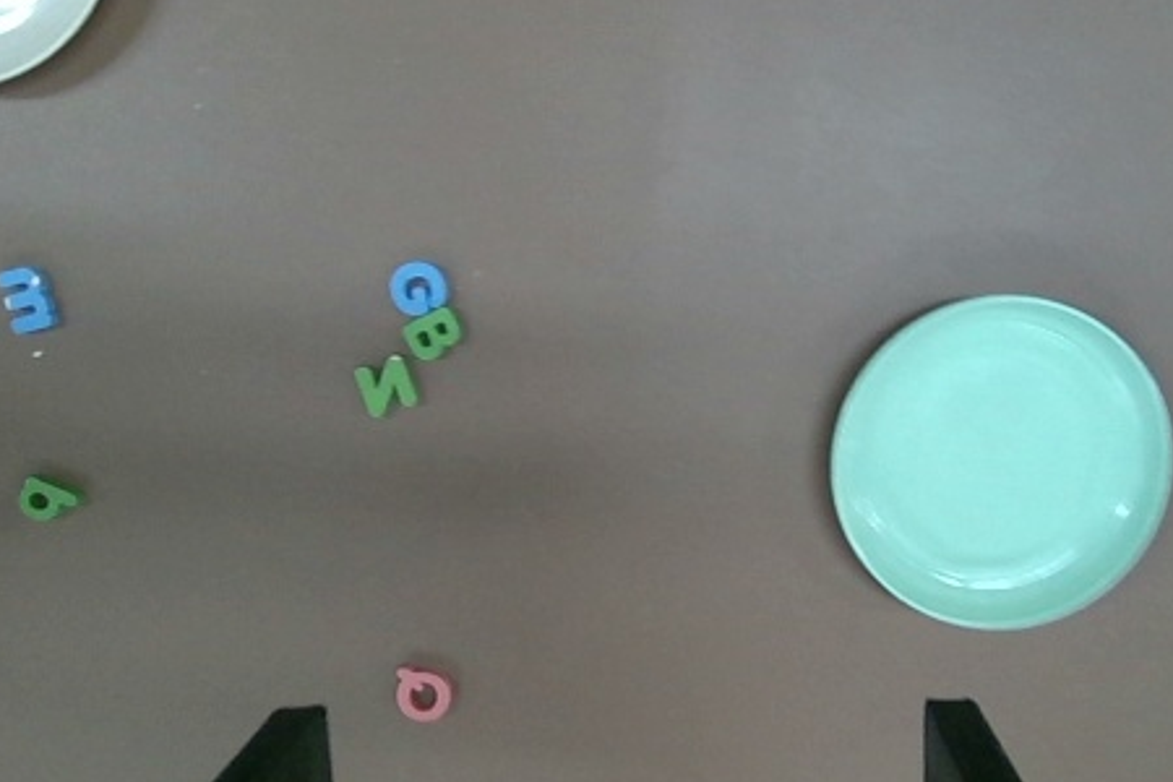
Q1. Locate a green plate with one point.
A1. (1002, 465)

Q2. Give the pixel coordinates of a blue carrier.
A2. No blue carrier in view, so I can't say.

